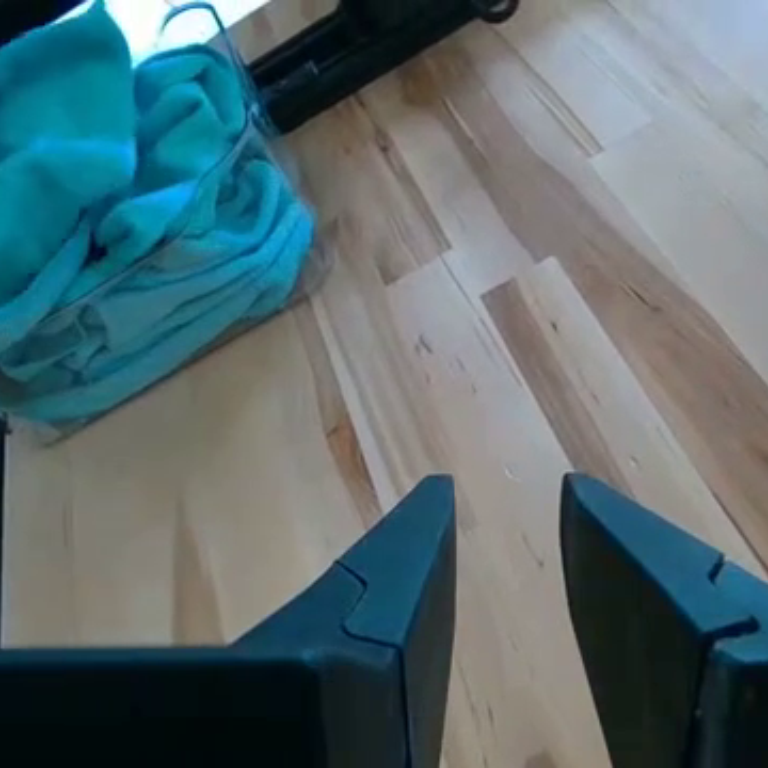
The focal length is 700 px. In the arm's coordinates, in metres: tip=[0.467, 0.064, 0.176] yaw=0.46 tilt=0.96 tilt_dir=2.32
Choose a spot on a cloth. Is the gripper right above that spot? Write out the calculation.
Cloth: pixel (173, 257)
Where the gripper would land: (667, 677)
Gap right in the image ≈ -0.207 m
Gap up in the image ≈ 0.200 m
Image right, in the arm's axes = (cos(yaw), sin(yaw)) = (cos(0.46), sin(0.46)) = (0.896, 0.444)
Image up, in the arm's axes = (-sin(yaw), cos(yaw)) = (-0.444, 0.896)
Move = gap right × image right + gap up × image up = -0.207 × (0.896, 0.444) + 0.200 × (-0.444, 0.896) = (-0.274, 0.087) m
Target = tip + move = (0.467, 0.064) + (-0.274, 0.087) = (0.193, 0.151) m
Distance to move = √((-0.274)² + 0.087²) = 0.287 m
Lined up (within 0.02 m)? 0.287 ≥ 0.02, so no
